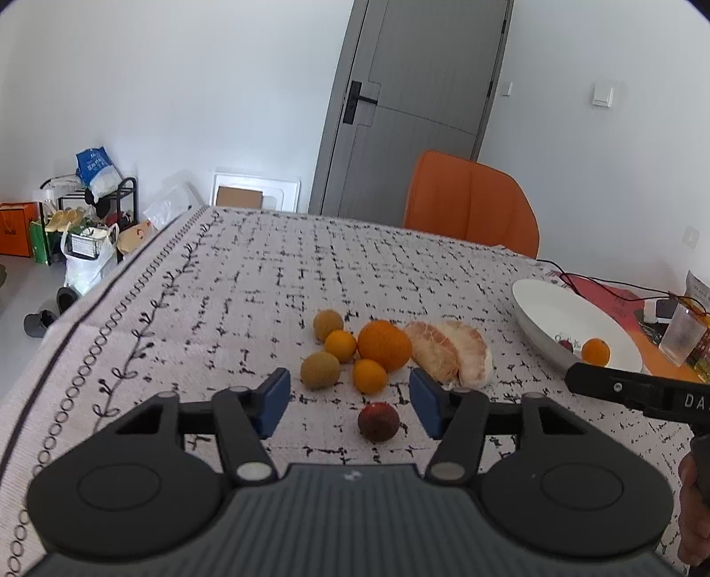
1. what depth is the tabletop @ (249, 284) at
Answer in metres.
0.317 m
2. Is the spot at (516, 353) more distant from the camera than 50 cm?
No
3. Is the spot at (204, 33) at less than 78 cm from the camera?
No
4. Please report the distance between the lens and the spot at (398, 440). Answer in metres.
0.200 m
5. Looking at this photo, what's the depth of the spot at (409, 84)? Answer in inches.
57.5 in
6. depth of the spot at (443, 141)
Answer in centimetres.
165.2 cm
